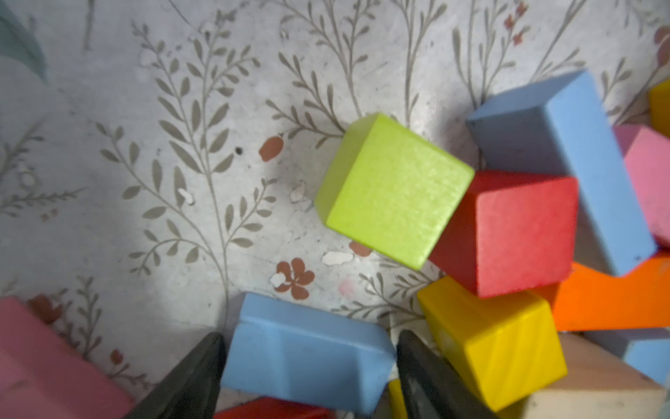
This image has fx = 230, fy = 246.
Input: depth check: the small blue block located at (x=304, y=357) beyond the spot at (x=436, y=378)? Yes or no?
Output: yes
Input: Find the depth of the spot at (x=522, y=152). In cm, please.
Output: ~7.1 centimeters
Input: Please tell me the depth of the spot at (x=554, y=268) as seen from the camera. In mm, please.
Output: ~67 millimeters
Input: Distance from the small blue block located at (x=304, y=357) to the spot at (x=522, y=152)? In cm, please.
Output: ~9.4 centimeters
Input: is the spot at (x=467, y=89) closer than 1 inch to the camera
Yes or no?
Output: no
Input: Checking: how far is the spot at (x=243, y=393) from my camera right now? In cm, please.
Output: ~9.9 centimeters
